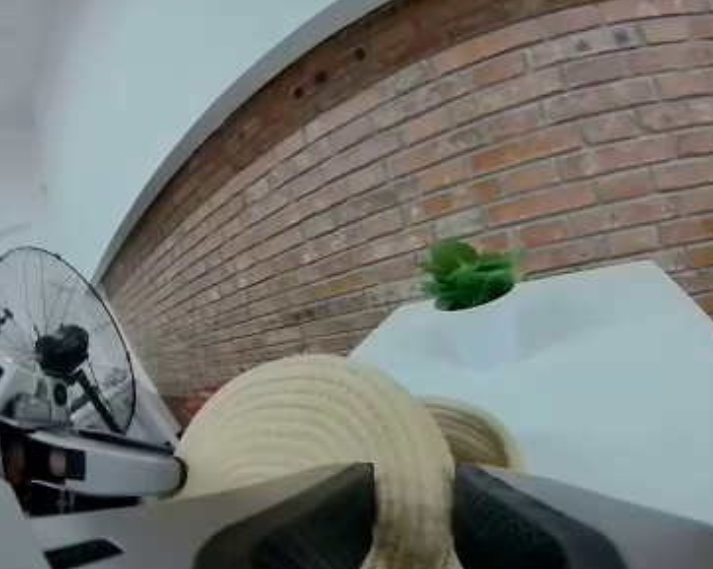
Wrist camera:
What depth would a depth sensor at the camera report for the box at (479, 430)? Use a full sentence.
Answer: In this image, the depth of the box at (479, 430) is roughly 6.5 inches.
How far back from the lens is point (637, 420)? Use a full sentence.
Answer: In this image, the depth of point (637, 420) is roughly 6.6 inches.
Relative to point (597, 217), how far back does point (377, 105) sit? Use a full sentence.
Answer: In this image, point (377, 105) is behind point (597, 217) by roughly 7.0 inches.
How far is point (365, 298) from me, looking through this camera? Use a full sentence.
Answer: The camera is separated from point (365, 298) by 33.4 inches.
what is distance between point (633, 134) and point (526, 176)
Use a full sentence.
Answer: Taking depth into account, point (633, 134) and point (526, 176) are 9.2 inches apart.
